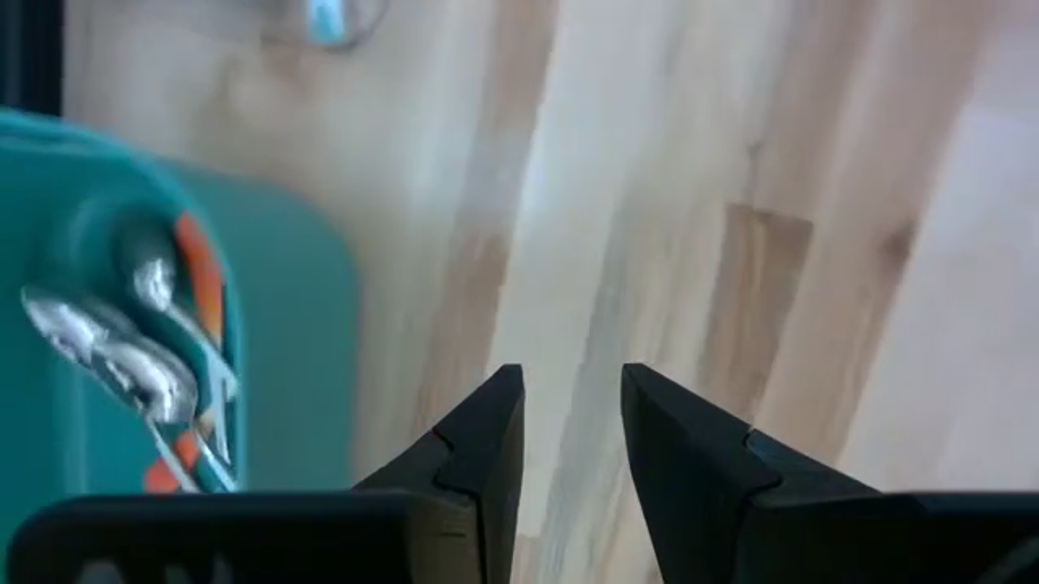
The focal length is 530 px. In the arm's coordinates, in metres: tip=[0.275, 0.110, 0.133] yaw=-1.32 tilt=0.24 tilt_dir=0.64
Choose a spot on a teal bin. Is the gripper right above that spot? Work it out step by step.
Teal bin: pixel (77, 184)
Where the gripper would land: (575, 302)
Error right in the picture ≈ -0.222 m
Error up in the picture ≈ 0.056 m
Picture right, in the arm's axes = (cos(yaw), sin(yaw)) = (cos(-1.32), sin(-1.32)) = (0.248, -0.969)
Picture up, in the arm's axes = (-sin(yaw), cos(yaw)) = (0.969, 0.248)
Move = error right × picture right + error up × picture up = -0.222 × (0.248, -0.969) + 0.056 × (0.969, 0.248) = (-0.001, 0.229) m
Goal = tip + move = (0.275, 0.110) + (-0.001, 0.229) = (0.274, 0.339) m
Length of the move = √((-0.001)² + 0.229²) = 0.229 m
Lined up (within 0.02 m)? 0.229 ≥ 0.02, so no
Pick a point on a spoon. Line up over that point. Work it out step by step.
Spoon: pixel (146, 249)
Where the gripper would land: (575, 302)
Error right in the picture ≈ -0.204 m
Error up in the picture ≈ 0.026 m
Picture right, in the arm's axes = (cos(yaw), sin(yaw)) = (cos(-1.32), sin(-1.32)) = (0.248, -0.969)
Picture up, in the arm's axes = (-sin(yaw), cos(yaw)) = (0.969, 0.248)
Move = error right × picture right + error up × picture up = -0.204 × (0.248, -0.969) + 0.026 × (0.969, 0.248) = (-0.025, 0.204) m
Goal = tip + move = (0.275, 0.110) + (-0.025, 0.204) = (0.250, 0.314) m
Length of the move = √((-0.025)² + 0.204²) = 0.206 m
Lined up to begin with (within 0.02 m)? 0.206 ≥ 0.02, so no
